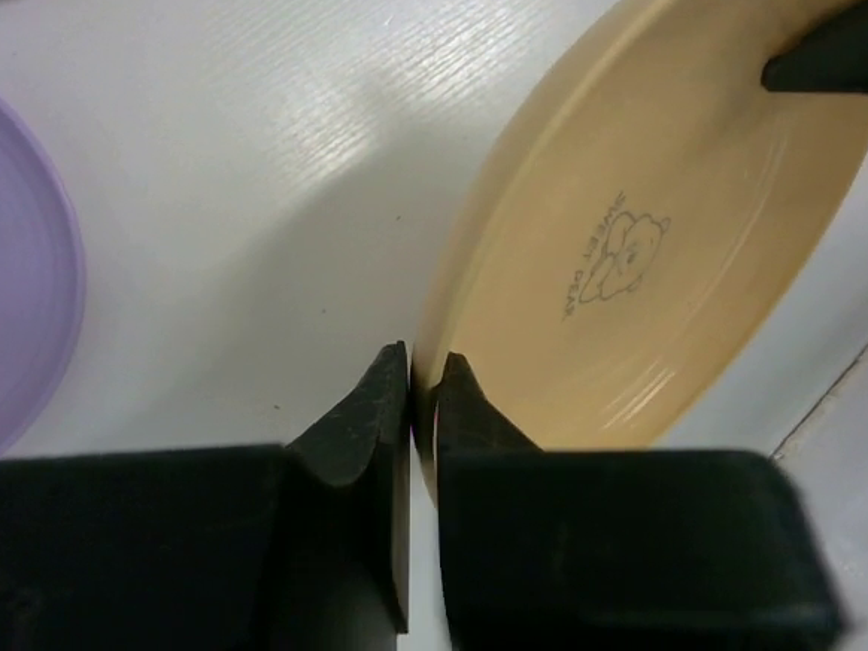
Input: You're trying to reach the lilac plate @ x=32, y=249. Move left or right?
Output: left
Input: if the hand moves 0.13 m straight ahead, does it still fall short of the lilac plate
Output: Nope.
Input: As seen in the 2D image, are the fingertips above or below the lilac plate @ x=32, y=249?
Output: Below.
